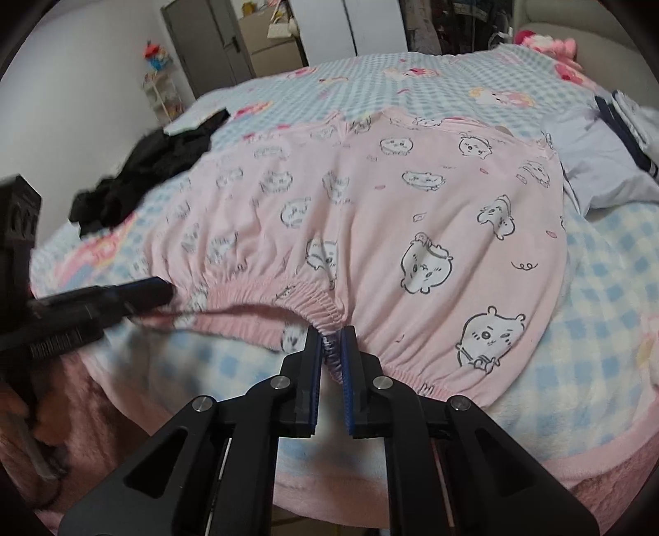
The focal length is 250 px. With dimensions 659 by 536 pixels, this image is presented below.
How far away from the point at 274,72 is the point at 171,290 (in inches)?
90.08

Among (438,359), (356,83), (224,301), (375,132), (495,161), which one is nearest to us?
(438,359)

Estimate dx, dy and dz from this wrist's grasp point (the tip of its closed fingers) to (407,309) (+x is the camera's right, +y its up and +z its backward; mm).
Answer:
(44, 13, -6)

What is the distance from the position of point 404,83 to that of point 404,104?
22.1cm

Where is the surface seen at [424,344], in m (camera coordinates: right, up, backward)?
(0.050, -0.039, -0.121)

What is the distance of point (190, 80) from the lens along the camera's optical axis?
206.6 cm

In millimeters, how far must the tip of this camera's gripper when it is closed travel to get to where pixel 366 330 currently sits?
21

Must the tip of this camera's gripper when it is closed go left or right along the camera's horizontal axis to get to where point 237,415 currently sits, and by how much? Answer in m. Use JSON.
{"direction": "left", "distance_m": 0.028}

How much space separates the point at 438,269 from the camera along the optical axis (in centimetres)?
14.3

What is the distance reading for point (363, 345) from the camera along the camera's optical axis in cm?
13.1

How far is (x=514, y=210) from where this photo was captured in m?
0.152

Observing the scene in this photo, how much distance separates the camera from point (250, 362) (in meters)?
0.149

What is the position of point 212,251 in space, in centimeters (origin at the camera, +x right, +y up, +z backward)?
(-10.5, 1.5, -21.5)

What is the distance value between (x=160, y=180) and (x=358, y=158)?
0.409m

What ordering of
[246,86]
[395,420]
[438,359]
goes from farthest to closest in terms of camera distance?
[246,86], [438,359], [395,420]

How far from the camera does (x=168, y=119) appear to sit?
6.195 feet

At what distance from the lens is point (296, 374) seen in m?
0.086

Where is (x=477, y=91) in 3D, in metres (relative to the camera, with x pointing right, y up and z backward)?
(0.336, 0.396, -0.389)

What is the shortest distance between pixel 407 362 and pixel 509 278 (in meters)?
0.080

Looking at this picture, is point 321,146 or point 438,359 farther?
point 321,146

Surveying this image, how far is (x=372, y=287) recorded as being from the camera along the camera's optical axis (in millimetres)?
148

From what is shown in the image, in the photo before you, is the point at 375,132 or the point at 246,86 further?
the point at 246,86

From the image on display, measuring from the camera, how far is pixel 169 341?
17.4cm

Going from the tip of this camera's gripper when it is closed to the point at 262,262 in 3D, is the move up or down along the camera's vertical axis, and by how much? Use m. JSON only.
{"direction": "up", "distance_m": 0.041}

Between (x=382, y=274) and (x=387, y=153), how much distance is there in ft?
0.570

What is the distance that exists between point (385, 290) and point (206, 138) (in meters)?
0.564

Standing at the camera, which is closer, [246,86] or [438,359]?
[438,359]
